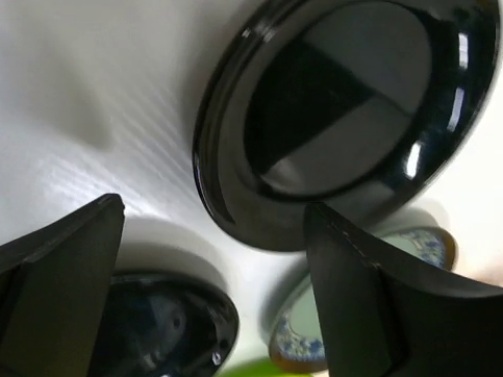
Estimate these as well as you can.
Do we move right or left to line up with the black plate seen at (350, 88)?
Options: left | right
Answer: right
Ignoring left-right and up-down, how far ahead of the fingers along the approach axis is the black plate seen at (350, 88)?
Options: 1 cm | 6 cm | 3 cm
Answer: 6 cm
